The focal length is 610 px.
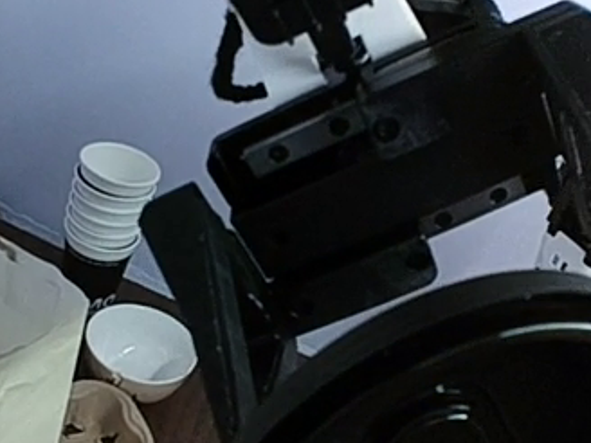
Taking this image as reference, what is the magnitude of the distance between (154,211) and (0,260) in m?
0.21

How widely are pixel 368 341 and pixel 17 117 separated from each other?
82.3 centimetres

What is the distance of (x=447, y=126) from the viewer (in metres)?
0.17

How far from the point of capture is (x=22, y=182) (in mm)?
821

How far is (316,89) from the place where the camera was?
18.1cm

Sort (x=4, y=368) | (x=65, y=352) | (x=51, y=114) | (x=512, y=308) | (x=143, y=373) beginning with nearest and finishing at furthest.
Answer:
(x=512, y=308) < (x=4, y=368) < (x=65, y=352) < (x=143, y=373) < (x=51, y=114)

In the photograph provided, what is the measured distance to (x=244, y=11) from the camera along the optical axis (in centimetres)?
13.8

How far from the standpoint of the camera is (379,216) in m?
0.19

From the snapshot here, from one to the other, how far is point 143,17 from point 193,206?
613mm

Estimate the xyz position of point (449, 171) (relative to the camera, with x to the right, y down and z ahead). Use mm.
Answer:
(46, -14, 178)

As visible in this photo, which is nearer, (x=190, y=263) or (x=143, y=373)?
(x=190, y=263)

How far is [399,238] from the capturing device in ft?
0.61

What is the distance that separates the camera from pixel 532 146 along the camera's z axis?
174 mm

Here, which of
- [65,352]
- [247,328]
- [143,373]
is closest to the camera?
[247,328]

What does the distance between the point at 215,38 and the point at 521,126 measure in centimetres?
58.5

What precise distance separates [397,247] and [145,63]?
61.6 cm

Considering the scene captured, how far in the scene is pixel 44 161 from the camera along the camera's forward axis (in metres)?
0.80

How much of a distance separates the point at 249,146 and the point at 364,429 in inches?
4.30

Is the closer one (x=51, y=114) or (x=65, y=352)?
(x=65, y=352)

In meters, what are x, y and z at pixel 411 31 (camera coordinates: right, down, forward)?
(0.036, -0.057, 0.176)

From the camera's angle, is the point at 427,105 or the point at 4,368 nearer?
the point at 427,105

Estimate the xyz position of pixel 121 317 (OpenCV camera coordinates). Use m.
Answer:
(-0.185, 0.105, 0.628)

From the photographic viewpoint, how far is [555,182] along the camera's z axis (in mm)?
184
